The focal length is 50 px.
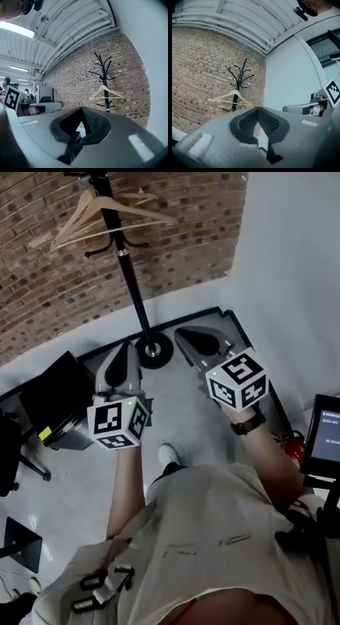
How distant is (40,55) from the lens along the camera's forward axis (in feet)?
5.25

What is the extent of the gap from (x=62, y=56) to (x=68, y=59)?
13.17 inches

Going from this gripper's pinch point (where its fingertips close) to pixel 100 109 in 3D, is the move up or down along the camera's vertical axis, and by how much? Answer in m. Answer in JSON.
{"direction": "down", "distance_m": 0.383}

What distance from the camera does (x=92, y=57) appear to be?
96.5cm

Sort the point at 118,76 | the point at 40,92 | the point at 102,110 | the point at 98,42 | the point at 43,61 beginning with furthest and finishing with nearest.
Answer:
the point at 43,61, the point at 40,92, the point at 98,42, the point at 102,110, the point at 118,76

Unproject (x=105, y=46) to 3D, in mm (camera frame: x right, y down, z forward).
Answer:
(449, -764, 810)

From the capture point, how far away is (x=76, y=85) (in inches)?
44.60

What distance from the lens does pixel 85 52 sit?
1.07 meters

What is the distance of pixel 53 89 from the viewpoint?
1.82 metres

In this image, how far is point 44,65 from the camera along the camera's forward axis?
1795 mm

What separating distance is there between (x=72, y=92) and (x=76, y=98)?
159 mm

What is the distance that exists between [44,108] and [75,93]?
1040mm

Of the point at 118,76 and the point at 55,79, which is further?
the point at 55,79

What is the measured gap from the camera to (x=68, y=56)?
1439 mm

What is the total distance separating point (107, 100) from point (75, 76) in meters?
0.87

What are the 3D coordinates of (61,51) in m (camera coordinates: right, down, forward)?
(-0.690, -1.005, 1.279)

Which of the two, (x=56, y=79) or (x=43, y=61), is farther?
(x=43, y=61)

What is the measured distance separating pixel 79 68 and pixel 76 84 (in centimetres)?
38.6

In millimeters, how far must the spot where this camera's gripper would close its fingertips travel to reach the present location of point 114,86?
773

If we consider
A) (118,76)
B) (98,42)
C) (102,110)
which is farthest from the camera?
(98,42)

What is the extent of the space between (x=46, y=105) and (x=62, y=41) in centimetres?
149.4

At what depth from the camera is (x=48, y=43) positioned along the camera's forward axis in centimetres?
107.8

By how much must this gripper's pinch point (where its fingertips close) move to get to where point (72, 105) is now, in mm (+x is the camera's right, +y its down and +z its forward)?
(-276, 495, 1048)

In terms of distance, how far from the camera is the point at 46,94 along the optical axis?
4.920ft

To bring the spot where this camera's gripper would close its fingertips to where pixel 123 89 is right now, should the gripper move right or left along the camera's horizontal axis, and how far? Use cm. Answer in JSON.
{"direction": "right", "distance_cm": 60.5}

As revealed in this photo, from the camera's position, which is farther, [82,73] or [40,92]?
[40,92]

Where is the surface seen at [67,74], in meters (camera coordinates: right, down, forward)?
(-0.465, -0.269, 1.356)
